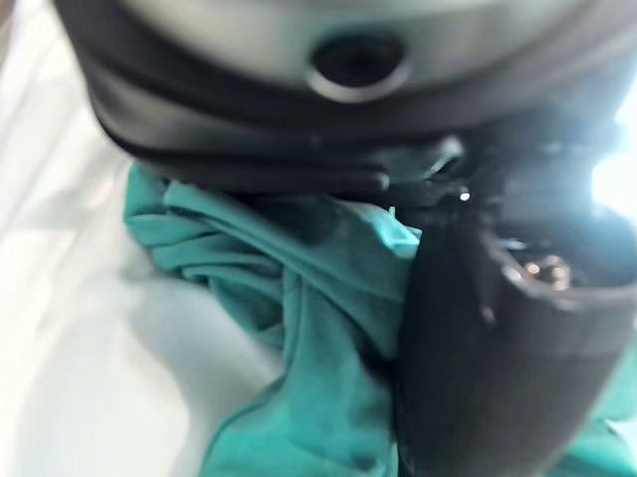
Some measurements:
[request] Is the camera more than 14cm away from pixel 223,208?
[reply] No.
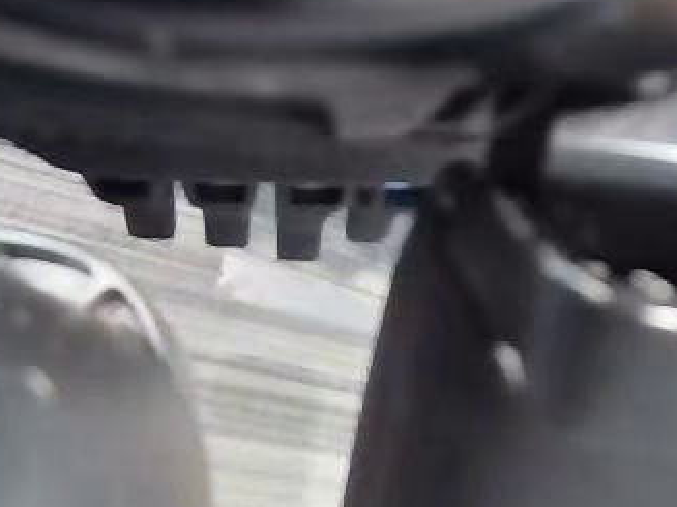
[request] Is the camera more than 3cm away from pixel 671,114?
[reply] Yes.
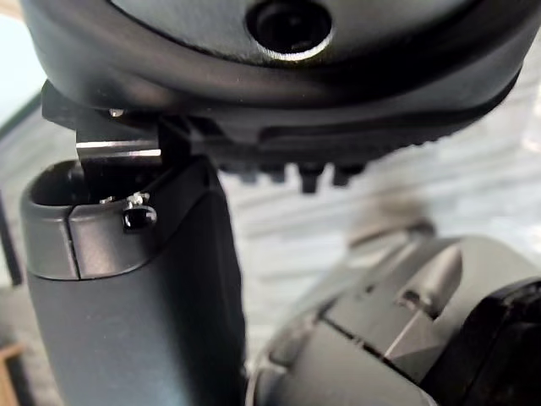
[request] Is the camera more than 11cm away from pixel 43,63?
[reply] No.
